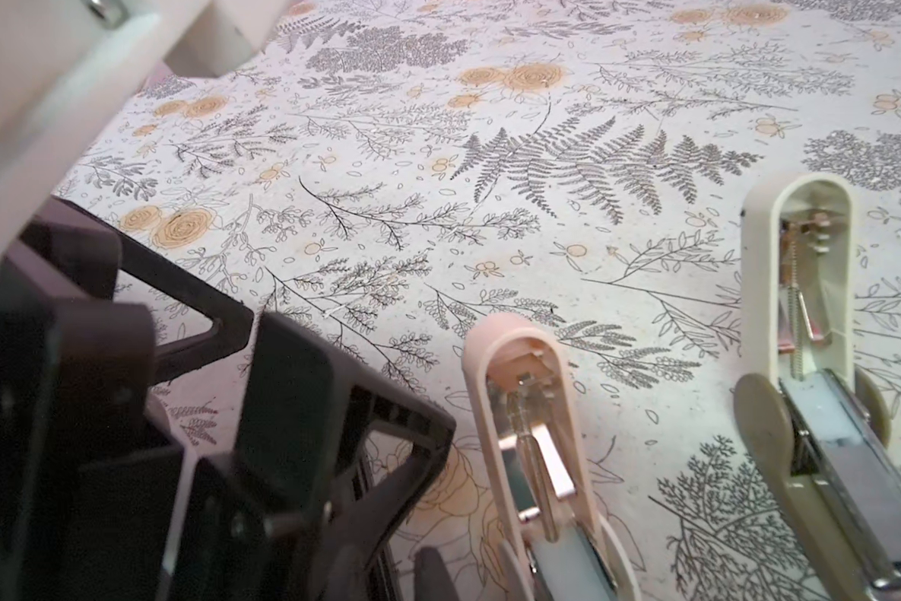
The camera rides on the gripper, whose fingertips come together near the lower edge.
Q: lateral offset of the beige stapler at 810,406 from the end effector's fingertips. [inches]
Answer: 4.8 to the right
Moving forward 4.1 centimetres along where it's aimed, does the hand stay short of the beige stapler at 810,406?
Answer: yep
